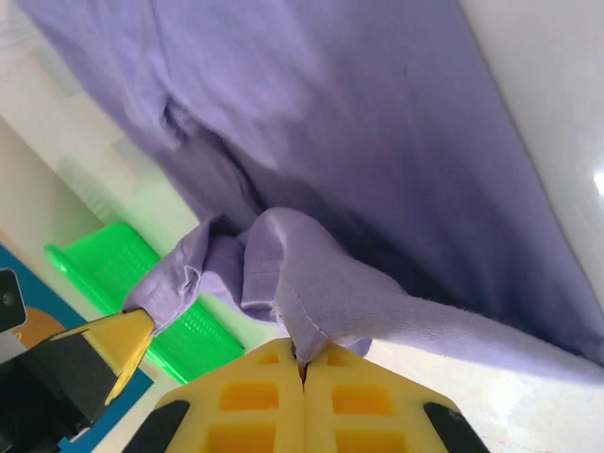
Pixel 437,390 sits 29.8 centimeters from the camera.
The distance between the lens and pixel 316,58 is 15.8 centimeters.
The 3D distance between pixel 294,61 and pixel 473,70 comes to 7.7 centimeters.
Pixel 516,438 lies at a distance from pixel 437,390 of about 6.1 centimeters.
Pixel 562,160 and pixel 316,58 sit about 10.2 centimeters from each other.
